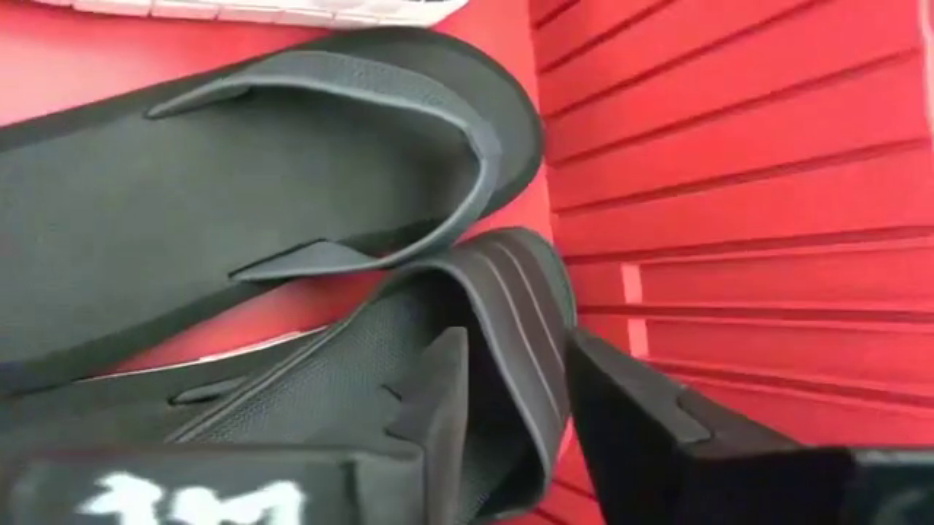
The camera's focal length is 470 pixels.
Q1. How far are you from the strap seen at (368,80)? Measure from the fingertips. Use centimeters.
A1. About 13.2cm from the strap seen at (368,80).

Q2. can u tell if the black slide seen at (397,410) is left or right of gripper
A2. That's left.

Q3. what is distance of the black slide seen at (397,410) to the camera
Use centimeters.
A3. Somewhere near 6.5cm.

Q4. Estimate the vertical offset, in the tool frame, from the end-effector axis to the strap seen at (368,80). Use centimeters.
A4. Move the gripper 5.8cm up.

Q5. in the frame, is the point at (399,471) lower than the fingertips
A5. Yes.

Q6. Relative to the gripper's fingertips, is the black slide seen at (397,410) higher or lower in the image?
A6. The black slide seen at (397,410) is lower in the image.

